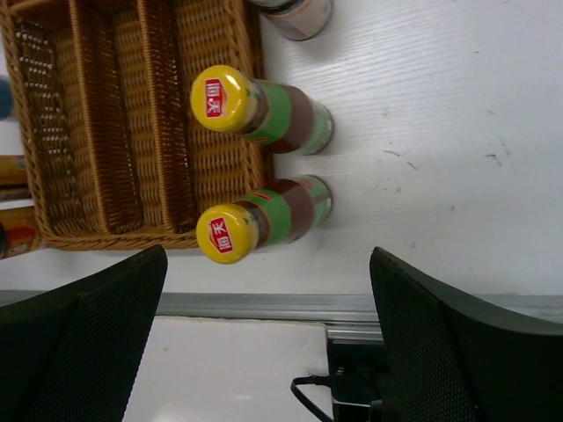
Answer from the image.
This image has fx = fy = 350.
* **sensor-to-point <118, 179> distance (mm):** 397
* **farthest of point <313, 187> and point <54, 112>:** point <54, 112>
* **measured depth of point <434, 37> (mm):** 301
